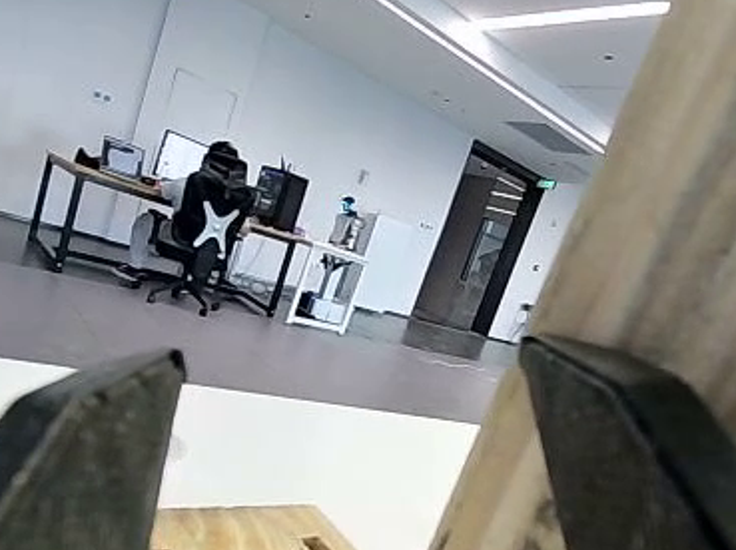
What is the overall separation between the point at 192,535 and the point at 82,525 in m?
0.23

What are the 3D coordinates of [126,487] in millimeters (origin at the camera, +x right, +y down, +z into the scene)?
(-31, 27, 73)

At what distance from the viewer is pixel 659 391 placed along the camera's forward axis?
0.07 metres

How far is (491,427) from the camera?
0.10 metres

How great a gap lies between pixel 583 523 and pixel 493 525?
1.24 inches

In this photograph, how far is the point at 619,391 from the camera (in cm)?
7.1

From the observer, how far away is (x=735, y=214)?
8.6 centimetres

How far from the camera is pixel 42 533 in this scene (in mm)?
56

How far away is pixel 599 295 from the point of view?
0.09 m

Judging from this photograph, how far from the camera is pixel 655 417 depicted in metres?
0.07

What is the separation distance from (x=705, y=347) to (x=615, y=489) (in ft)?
0.09

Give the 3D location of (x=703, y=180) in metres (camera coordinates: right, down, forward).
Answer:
(0.047, -0.013, 0.091)

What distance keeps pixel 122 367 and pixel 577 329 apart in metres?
0.07

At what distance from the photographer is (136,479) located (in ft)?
0.25

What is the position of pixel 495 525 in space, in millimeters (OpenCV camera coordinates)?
(22, 44, 103)

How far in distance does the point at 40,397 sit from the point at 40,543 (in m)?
0.02

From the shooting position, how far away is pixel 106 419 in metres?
0.07
